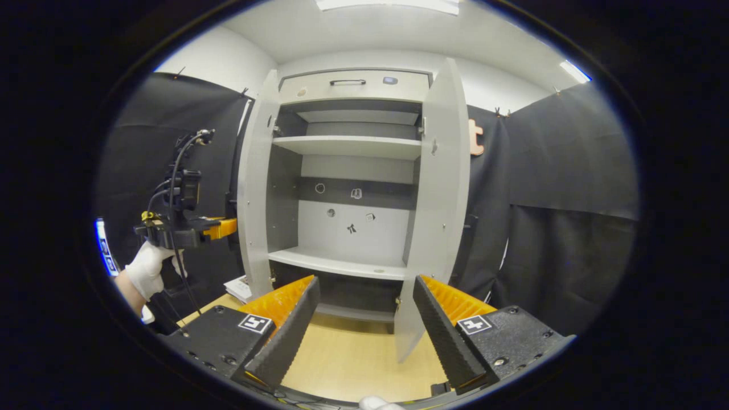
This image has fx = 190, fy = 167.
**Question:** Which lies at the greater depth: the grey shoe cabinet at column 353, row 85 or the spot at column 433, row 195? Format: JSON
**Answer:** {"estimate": "grey shoe cabinet at column 353, row 85"}

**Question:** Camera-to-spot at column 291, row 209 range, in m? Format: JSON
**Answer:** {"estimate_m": 0.723}

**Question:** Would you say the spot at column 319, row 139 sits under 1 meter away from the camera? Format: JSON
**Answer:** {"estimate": true}

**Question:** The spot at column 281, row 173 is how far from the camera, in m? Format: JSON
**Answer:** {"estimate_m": 0.605}

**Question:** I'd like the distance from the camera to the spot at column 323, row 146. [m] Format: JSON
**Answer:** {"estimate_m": 0.562}

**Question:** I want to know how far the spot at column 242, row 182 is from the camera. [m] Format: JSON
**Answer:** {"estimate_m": 0.380}

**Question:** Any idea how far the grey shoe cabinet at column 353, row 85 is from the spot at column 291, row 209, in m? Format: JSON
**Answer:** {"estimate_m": 0.591}

